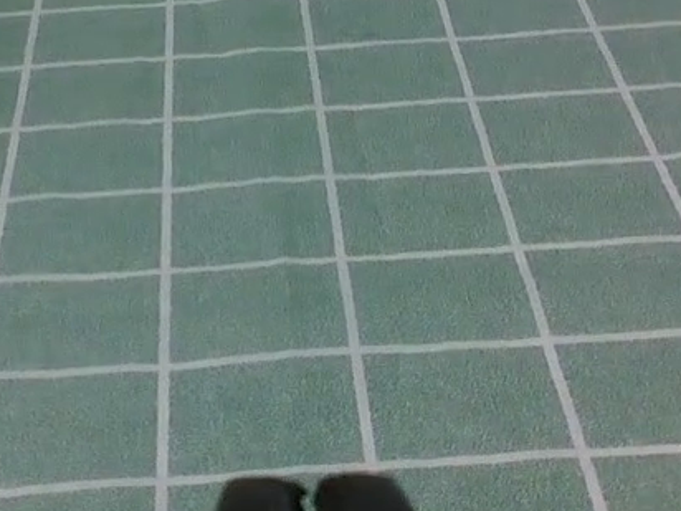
Query: Along the viewing direction, how far away is pixel (440, 141)? (Unit: inches) Roughly is fine.
Result: 18 in
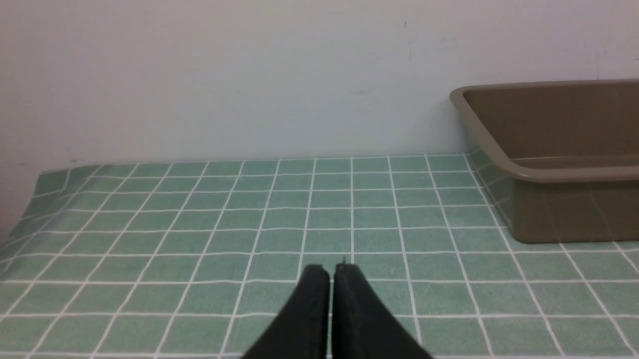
Query: Along the viewing direction, how far away is pixel (442, 35)? (Unit: inches) Roughly is fine.
Result: 20 in
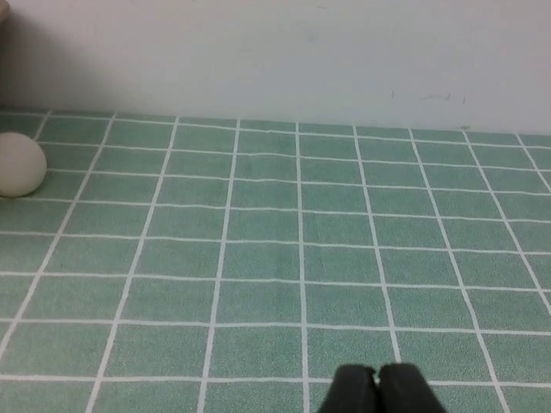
Query: Along the viewing direction, how far away is pixel (73, 148)? (Unit: inches) Roughly is fine.
Result: 21 in
